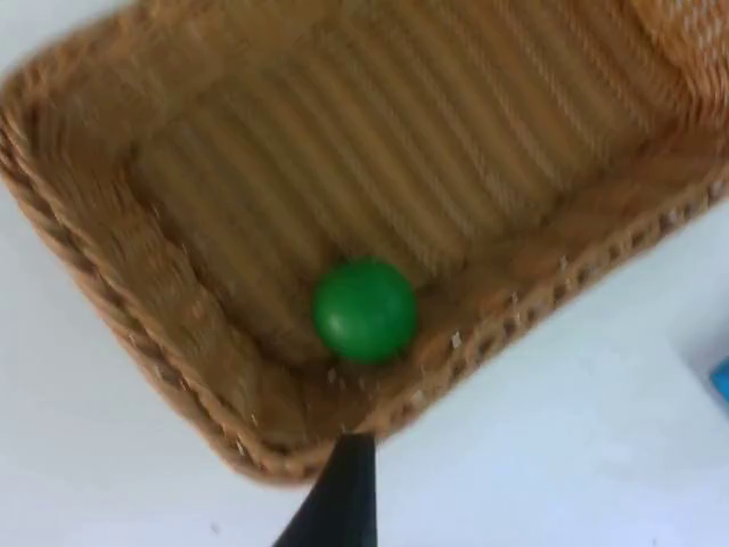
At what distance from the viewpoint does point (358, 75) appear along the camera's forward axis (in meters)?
0.315

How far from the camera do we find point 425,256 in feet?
1.026

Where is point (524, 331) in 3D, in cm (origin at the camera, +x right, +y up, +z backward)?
(6.0, -1.7, -26.9)

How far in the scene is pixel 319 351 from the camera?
1.008 ft

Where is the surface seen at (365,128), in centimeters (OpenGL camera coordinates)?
(-0.2, 7.1, -31.3)

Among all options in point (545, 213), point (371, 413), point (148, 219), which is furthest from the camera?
point (545, 213)

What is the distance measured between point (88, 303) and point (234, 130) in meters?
0.101

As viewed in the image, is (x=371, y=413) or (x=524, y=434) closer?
(x=371, y=413)

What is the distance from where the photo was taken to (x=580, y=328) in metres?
0.333

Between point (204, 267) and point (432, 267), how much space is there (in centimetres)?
10.0

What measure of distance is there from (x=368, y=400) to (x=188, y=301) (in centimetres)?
8.5

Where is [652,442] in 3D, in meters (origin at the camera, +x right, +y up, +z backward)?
(0.133, -0.074, -0.332)

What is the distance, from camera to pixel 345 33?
0.316 m

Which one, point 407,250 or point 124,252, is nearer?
point 124,252

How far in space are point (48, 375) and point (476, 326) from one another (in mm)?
189

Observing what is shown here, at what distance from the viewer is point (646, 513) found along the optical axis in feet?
1.083

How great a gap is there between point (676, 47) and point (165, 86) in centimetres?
22.9

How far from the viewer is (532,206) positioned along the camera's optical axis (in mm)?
320

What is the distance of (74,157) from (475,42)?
181mm

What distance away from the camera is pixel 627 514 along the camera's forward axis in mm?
329

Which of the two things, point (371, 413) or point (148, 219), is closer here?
point (371, 413)

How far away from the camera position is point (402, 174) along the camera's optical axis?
31.3cm

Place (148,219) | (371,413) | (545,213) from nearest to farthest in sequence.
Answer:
(371,413), (148,219), (545,213)
